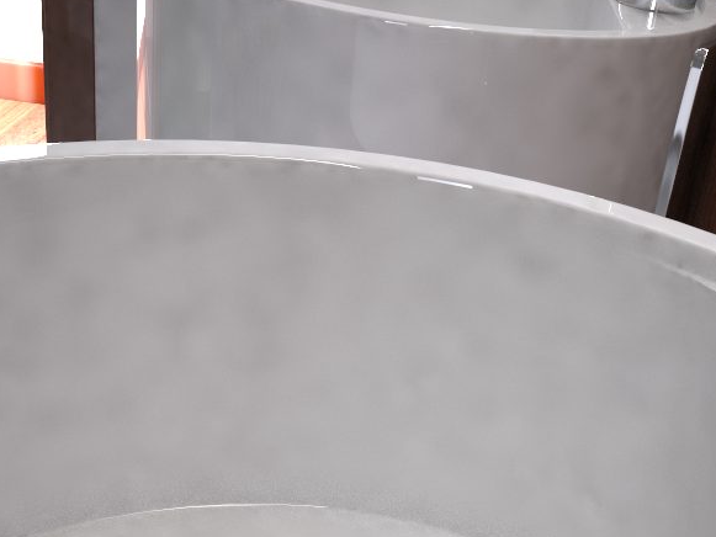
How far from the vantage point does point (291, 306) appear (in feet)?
1.37

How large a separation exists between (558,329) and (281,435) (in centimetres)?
12

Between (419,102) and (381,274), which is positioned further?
(419,102)

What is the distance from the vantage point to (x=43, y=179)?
0.37 metres

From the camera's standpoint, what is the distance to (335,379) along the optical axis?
0.43 metres

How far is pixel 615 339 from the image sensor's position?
1.27ft

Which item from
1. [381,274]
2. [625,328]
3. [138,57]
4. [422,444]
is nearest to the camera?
[625,328]

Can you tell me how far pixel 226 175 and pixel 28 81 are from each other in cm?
280

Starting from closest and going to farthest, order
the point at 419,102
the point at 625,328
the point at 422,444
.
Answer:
the point at 625,328 → the point at 422,444 → the point at 419,102

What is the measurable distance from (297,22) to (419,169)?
254 mm

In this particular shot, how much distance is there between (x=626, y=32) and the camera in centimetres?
64

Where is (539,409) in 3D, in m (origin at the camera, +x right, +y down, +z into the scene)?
(0.07, 0.05, 0.41)

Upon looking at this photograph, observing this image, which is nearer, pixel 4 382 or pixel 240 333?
pixel 4 382

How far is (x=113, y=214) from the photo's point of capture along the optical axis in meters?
0.39

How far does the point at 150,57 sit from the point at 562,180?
280 mm

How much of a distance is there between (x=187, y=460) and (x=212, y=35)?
306 millimetres

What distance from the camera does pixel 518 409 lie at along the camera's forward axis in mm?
419

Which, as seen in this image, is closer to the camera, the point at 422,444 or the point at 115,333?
the point at 115,333

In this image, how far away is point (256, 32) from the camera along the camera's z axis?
0.64 metres

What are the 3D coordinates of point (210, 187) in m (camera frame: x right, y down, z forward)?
(-0.05, -0.03, 0.39)

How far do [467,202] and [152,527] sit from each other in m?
0.18

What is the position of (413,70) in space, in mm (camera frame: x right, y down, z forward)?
(31, -110, 615)

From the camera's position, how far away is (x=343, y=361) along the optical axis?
429mm
